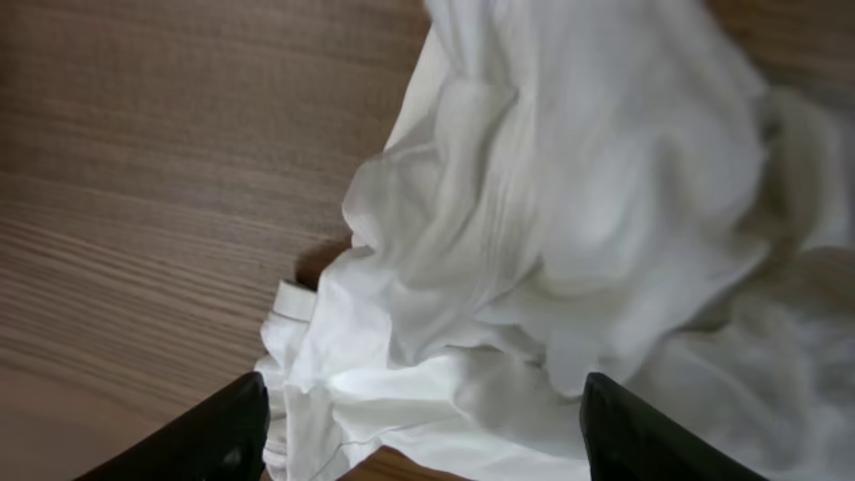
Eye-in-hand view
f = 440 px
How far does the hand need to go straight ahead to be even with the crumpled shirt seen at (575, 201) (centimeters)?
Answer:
5.9 centimeters
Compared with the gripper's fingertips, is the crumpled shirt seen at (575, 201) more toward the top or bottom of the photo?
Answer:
top
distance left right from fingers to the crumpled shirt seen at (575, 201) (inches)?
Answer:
1.9 inches right
